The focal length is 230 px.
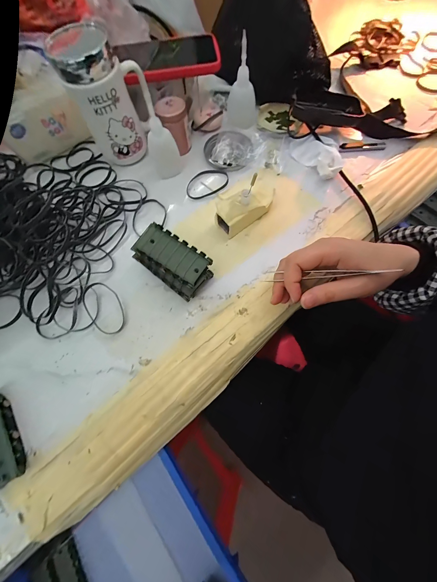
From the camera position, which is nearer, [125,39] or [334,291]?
[334,291]

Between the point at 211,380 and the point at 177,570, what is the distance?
46.5 centimetres

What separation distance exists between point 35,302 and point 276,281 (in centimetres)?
31.4

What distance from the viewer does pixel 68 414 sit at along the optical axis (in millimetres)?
258

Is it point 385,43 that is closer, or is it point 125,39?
point 125,39

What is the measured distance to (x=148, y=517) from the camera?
45.3 centimetres

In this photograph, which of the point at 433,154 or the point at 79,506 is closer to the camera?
the point at 79,506

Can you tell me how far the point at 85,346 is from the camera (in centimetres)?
28.3

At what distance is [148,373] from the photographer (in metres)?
0.265

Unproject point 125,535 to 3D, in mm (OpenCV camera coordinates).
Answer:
(-182, 481, 443)

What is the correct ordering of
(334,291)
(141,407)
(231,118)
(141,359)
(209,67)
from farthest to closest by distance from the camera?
(231,118) → (209,67) → (141,359) → (141,407) → (334,291)

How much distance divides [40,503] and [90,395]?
4.20 inches

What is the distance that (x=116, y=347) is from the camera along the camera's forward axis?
0.282 m

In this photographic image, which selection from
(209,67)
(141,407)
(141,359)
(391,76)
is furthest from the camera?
(391,76)

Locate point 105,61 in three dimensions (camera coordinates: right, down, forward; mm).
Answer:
(-137, -280, 274)

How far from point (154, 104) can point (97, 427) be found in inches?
17.72

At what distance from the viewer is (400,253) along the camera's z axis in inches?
8.97

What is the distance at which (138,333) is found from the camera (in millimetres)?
285

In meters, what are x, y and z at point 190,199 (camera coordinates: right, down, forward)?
(-0.043, -0.141, 0.347)

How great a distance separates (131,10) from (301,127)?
0.299 meters

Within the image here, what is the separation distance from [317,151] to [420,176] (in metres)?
0.152

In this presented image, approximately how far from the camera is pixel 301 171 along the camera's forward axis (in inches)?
14.09

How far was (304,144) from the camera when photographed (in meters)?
0.364
